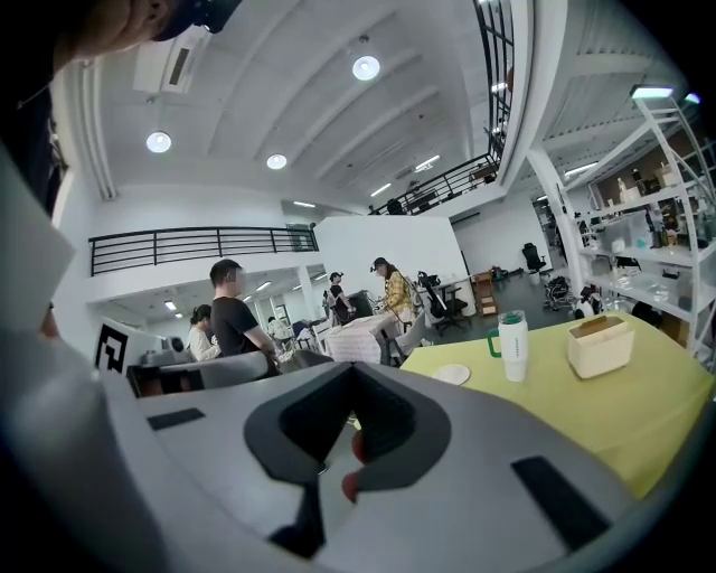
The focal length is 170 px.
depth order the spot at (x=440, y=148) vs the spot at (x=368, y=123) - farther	spot at (x=440, y=148)
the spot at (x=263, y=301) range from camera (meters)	7.59
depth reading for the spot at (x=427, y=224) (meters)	3.54
